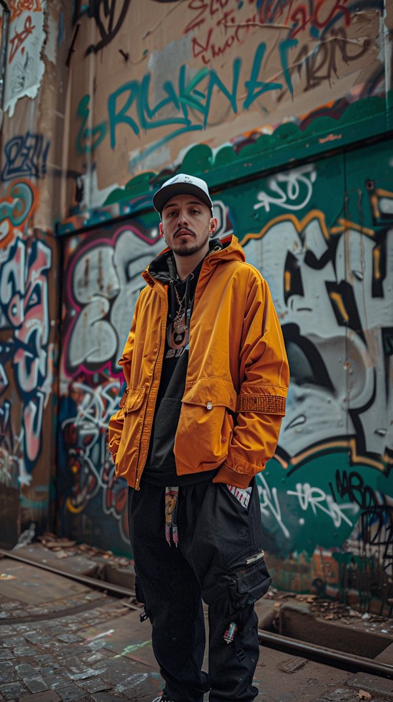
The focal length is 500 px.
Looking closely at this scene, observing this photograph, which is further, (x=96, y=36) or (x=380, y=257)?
(x=96, y=36)

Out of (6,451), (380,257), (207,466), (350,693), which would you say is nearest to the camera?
(207,466)

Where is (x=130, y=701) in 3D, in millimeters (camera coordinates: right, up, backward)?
(-348, -1828, -2637)

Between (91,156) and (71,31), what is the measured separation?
1.76 m

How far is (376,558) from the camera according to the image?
351cm

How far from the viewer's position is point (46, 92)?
6230mm

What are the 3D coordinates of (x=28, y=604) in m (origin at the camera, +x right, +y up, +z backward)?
(-1.35, -2.04, -4.05)

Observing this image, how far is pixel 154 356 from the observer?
2.30 meters

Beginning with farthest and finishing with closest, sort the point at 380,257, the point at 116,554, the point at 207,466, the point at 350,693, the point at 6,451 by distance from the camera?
1. the point at 6,451
2. the point at 116,554
3. the point at 380,257
4. the point at 350,693
5. the point at 207,466

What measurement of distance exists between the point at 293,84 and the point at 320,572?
3.93 m

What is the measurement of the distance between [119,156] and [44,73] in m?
1.60

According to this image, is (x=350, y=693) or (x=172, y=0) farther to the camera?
(x=172, y=0)

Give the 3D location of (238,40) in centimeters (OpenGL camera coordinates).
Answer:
(39, 287, -466)

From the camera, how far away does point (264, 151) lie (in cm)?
434

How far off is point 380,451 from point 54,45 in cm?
615

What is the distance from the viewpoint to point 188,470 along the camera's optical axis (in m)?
1.97

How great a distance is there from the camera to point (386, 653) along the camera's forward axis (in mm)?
2896

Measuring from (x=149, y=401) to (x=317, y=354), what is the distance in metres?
2.08

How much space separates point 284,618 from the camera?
11.8ft

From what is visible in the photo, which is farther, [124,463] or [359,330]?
[359,330]

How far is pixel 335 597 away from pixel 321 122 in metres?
3.63

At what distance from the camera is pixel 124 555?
5141 mm

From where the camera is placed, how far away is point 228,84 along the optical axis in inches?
187
